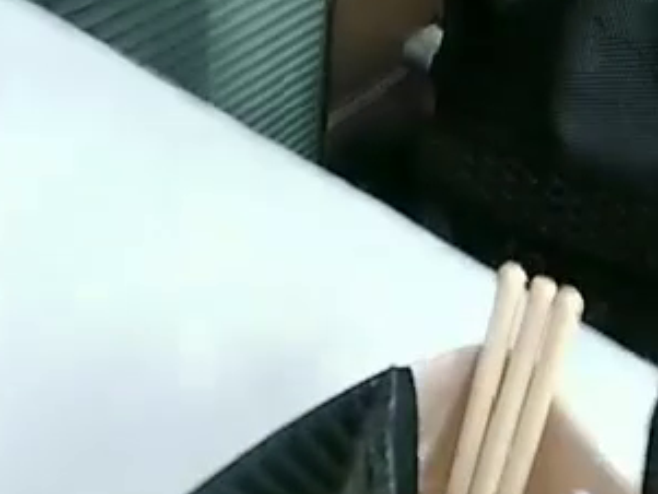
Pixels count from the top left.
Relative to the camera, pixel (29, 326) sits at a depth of 41.0 centimetres.
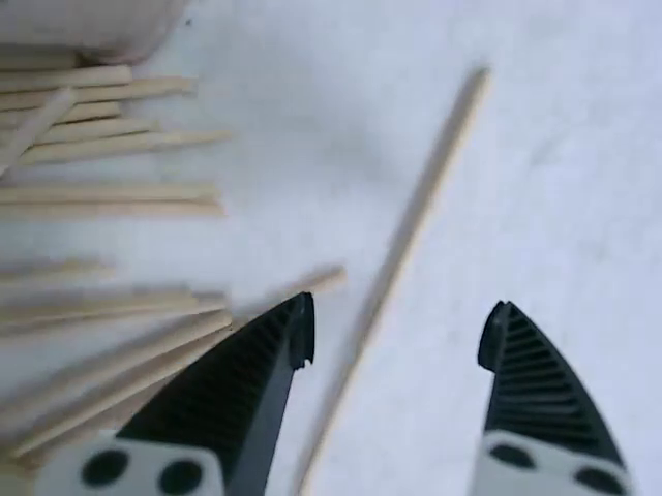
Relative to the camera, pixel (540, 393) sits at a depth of 8.7 centimetres.
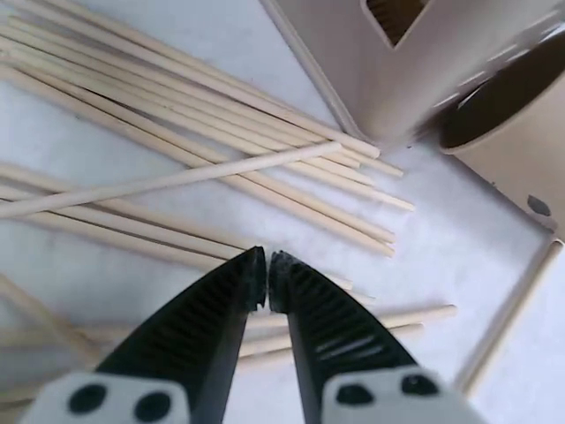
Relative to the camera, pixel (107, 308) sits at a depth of 15.8 centimetres.
